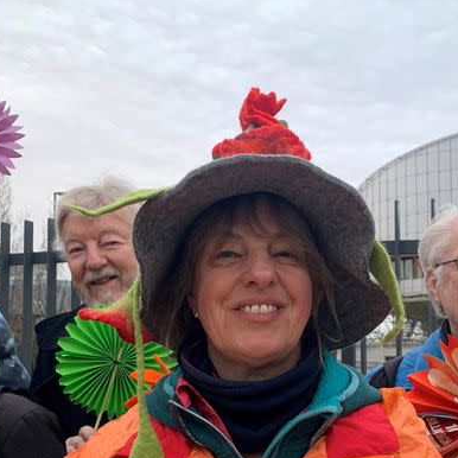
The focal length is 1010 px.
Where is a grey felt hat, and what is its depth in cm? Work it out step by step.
Pixel: (301, 192)
Edge pixels: (140, 209), (370, 254)
Apparent span = sqrt((370 - 140)**2 + (254 - 209)**2) = 234 px
Physical span ~ 30.8 cm
Depth = focal length * physical span / apparent span = 1010 * 30.8 / 234 = 132.9 cm
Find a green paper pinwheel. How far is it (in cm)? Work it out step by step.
Pixel: (102, 364)
Edge pixels: (58, 351), (166, 370)
Apparent span = sqrt((166 - 58)**2 + (370 - 351)**2) = 110 px
Physical span ~ 19.3 cm
Depth = focal length * physical span / apparent span = 1010 * 19.3 / 110 = 177.2 cm
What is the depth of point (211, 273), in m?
1.34
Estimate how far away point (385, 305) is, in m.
1.42
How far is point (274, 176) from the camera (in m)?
1.30
